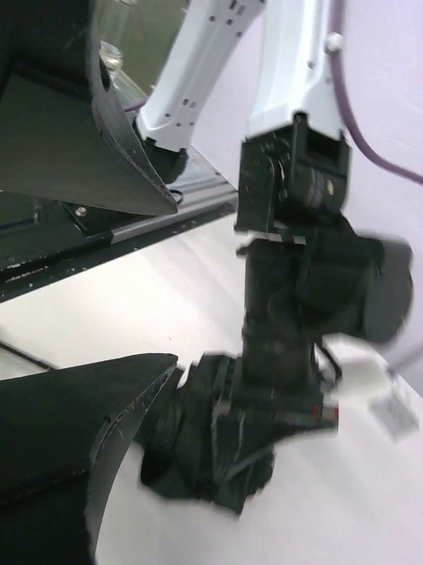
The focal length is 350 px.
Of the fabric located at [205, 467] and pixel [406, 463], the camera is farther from pixel [406, 463].
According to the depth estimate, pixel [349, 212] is 656 millimeters from the camera.
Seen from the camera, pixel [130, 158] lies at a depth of 93 millimeters.
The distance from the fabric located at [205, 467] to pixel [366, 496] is 284 millimeters.
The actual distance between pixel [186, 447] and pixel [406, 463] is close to 418 millimeters.
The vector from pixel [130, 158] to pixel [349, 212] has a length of 641 millimeters.
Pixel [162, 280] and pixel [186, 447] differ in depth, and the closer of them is pixel [186, 447].
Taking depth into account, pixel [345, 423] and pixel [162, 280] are 343 millimeters apart.
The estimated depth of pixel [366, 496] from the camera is 446 millimeters.
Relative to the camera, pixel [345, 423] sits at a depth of 508 millimeters.
